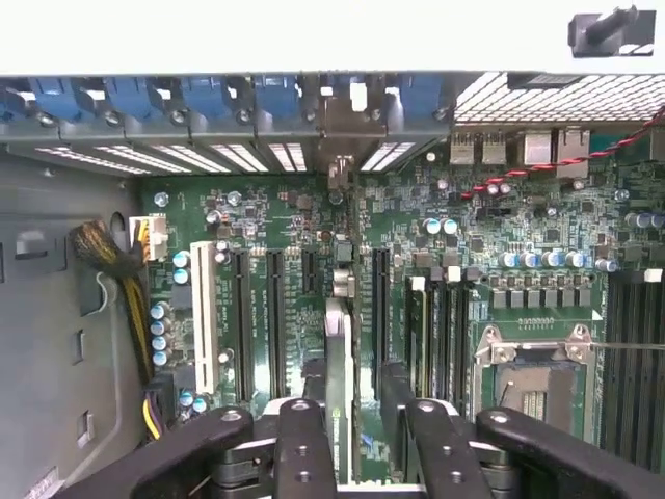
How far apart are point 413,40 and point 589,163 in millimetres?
202

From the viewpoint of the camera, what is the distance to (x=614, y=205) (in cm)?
24.2

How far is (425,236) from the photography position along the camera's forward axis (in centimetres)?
24.0

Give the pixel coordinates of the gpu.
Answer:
(337, 355)

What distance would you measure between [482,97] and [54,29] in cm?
13.8

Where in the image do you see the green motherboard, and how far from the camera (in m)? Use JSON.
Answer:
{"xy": [270, 218], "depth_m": 0.237}

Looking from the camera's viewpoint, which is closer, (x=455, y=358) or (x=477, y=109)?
(x=477, y=109)

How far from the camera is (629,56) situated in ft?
0.29

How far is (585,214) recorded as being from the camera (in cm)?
24.2

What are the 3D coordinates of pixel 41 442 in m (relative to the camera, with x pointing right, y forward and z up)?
(-0.112, 0.156, -0.072)

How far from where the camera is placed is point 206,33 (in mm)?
85

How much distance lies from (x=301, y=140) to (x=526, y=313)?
18.2cm

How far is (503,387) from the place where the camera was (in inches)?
9.73

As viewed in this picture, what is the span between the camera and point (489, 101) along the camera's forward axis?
163mm

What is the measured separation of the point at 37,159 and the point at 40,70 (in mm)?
84

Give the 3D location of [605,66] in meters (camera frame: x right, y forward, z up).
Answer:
(0.060, 0.089, 0.042)

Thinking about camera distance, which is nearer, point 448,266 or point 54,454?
point 54,454

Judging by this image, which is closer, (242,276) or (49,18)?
(49,18)

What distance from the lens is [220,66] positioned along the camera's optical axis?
8.6 cm

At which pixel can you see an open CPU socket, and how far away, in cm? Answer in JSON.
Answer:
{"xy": [536, 381], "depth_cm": 24.7}
